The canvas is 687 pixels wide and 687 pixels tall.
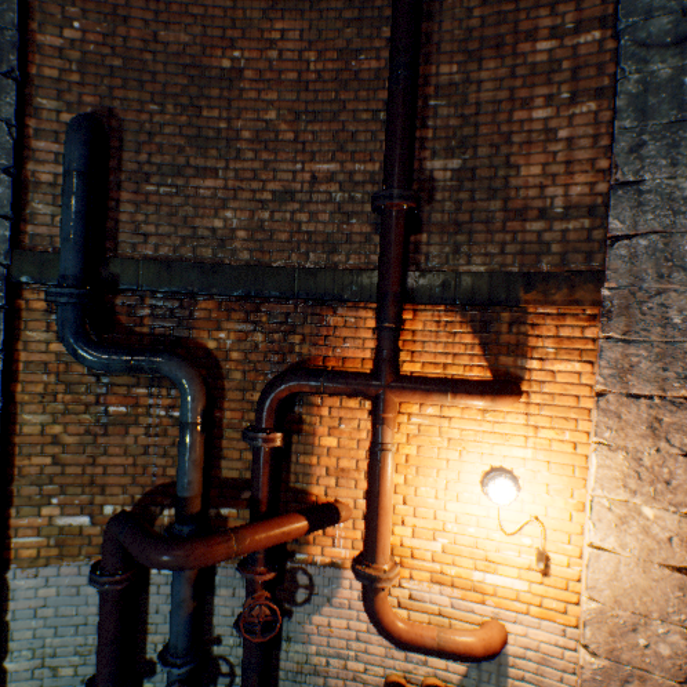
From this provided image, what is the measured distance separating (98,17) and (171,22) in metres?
0.63

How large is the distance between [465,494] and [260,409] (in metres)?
1.90

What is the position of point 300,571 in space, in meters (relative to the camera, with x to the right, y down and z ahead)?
(-0.41, 2.11, 4.06)

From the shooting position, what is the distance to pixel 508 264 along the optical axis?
378 centimetres

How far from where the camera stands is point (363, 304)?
4.00m

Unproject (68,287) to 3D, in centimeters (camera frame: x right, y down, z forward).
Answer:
(-218, -44, 334)

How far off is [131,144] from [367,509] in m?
3.81

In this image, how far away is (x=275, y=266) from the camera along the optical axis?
3922 millimetres

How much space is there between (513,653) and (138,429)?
3.73 meters

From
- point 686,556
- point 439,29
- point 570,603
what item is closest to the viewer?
point 686,556

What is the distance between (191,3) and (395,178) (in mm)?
2572

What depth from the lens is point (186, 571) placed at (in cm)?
368

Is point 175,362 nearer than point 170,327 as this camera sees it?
Yes

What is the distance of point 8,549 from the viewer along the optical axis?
12.1 feet

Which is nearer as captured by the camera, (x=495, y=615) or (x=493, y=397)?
(x=493, y=397)

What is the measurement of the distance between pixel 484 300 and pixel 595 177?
1244mm

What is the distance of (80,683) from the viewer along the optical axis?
3.88m

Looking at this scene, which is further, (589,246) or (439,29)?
(439,29)

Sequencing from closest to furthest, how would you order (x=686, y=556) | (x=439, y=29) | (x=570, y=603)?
(x=686, y=556) → (x=570, y=603) → (x=439, y=29)

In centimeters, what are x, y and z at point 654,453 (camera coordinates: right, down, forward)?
(217, 77, 327)

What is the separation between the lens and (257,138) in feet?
13.1

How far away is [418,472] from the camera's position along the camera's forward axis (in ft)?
12.9

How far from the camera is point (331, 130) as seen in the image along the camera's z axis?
4.00 metres
